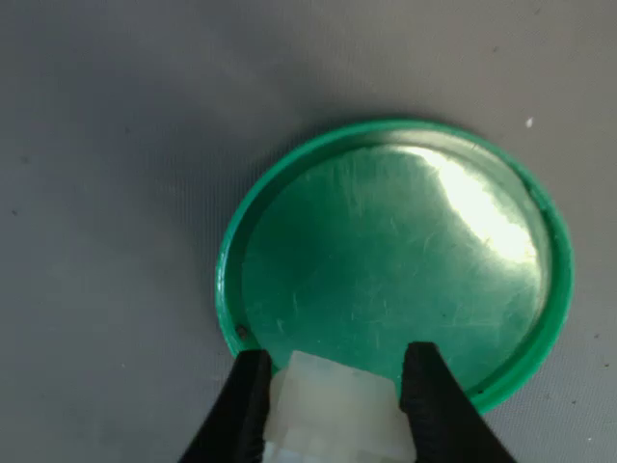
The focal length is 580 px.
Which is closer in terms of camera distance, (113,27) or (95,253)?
(113,27)

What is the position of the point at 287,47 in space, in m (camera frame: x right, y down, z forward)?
(-0.005, -0.041, 0.131)

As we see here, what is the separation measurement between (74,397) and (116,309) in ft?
0.11

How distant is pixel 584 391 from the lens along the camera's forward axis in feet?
0.54

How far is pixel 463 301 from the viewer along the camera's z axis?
5.95 inches

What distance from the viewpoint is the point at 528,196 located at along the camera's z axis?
0.462 feet

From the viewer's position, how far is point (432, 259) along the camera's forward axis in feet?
0.48

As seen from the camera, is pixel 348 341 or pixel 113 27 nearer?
pixel 113 27

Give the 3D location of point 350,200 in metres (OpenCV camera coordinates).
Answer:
(0.010, -0.008, 0.141)

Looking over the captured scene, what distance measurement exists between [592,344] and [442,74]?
8.5 centimetres

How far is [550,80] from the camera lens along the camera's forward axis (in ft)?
0.44

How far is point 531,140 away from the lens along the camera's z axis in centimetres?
13.8

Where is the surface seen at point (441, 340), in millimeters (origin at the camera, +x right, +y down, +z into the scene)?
(35, 29, 156)

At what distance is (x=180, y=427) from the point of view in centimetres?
17.1

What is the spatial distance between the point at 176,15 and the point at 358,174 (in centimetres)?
5.3

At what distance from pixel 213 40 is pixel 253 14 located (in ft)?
0.03

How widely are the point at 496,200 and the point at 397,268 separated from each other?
0.03 metres

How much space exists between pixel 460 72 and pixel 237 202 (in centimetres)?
6.0

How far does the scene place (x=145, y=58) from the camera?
0.13 m

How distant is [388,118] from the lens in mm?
136
